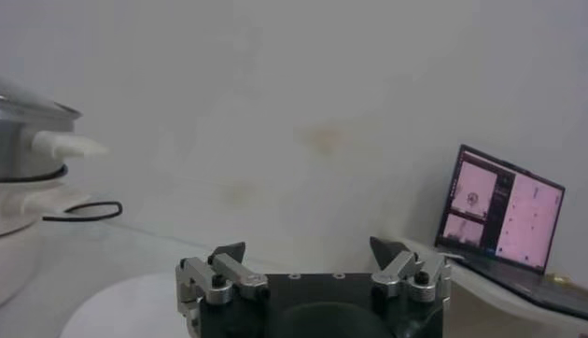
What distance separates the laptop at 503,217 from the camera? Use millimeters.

Around 757 millimeters

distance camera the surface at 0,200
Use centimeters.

Around 26.7 centimeters

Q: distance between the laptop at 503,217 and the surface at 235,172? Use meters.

Around 0.670 meters

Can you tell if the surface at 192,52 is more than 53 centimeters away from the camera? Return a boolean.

True

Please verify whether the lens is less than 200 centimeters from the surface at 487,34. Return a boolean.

True

